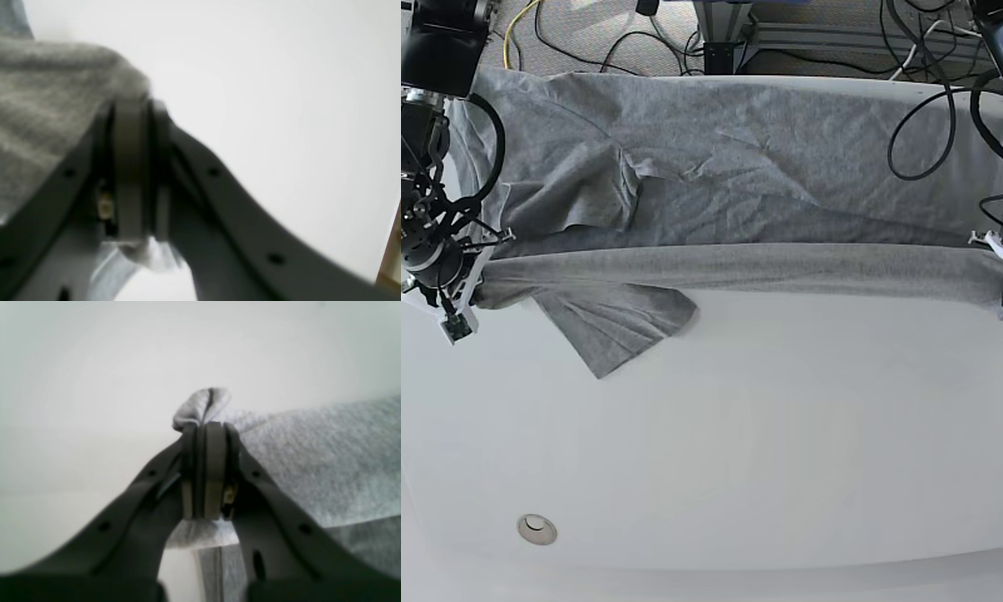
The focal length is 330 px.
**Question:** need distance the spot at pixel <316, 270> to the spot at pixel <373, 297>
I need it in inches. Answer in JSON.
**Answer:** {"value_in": 0.3}

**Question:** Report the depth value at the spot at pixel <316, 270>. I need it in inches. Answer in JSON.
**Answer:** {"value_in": 2.4}

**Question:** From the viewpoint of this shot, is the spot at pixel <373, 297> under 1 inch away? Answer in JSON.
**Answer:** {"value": false}

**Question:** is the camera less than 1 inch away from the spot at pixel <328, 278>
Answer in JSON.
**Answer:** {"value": false}

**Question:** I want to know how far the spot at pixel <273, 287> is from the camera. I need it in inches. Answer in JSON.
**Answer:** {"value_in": 2.2}

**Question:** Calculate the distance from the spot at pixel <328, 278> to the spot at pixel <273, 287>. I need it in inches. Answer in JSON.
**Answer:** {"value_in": 0.4}

